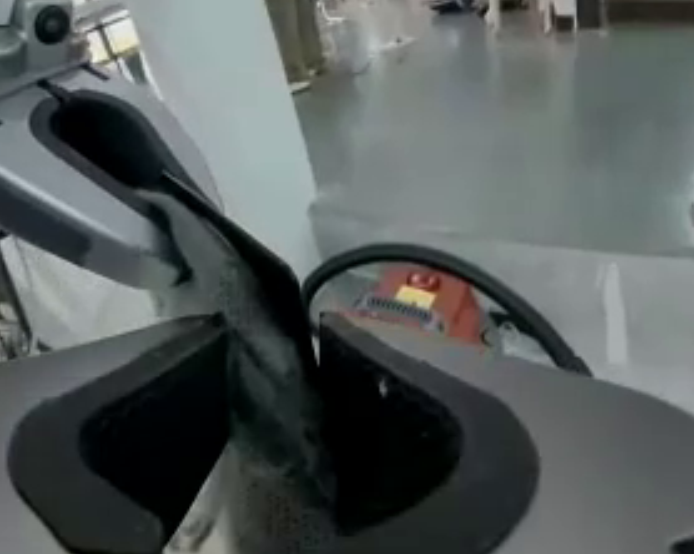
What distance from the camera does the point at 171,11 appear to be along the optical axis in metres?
0.572

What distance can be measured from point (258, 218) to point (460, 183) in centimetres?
58.3

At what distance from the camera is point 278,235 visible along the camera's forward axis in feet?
3.523

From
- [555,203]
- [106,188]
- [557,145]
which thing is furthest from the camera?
[557,145]

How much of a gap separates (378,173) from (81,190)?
113.7cm

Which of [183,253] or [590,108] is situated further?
[590,108]

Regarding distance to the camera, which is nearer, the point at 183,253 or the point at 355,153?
the point at 183,253

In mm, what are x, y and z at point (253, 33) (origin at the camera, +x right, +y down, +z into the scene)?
(-209, -558, 728)

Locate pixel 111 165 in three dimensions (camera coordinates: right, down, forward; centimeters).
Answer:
(-10.7, -4.5, 14.5)

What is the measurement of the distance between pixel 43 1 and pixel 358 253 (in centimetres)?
73.4

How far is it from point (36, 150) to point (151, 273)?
0.061m

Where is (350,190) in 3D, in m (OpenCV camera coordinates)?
(0.016, -0.259, 1.146)

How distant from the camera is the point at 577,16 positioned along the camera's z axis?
67.60 inches

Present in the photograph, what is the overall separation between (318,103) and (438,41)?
3.447ft

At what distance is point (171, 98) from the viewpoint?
2.427ft

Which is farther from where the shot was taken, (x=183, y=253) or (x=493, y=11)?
(x=493, y=11)

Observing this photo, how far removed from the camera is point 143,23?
0.611 m

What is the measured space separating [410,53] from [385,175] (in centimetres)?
132.7

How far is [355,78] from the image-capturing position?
183.8cm

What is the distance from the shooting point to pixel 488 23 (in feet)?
7.118

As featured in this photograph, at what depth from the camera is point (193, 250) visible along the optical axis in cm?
11.7

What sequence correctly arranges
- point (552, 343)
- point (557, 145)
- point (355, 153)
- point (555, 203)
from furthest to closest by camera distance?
point (355, 153)
point (557, 145)
point (555, 203)
point (552, 343)

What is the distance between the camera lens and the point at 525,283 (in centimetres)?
95.5
